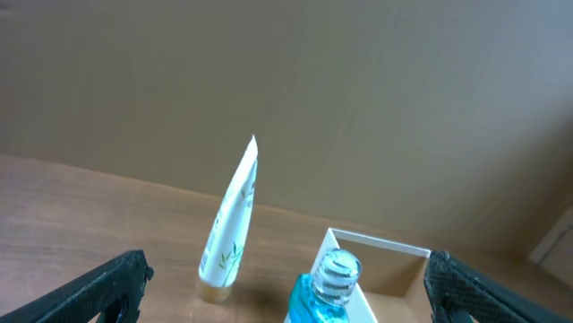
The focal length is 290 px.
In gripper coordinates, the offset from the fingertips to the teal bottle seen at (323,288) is 0.028 m right, 0.111 m down and 0.086 m forward.
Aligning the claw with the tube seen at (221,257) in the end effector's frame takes 0.078 m left and 0.180 m down.
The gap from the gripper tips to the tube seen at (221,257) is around 0.272 m.
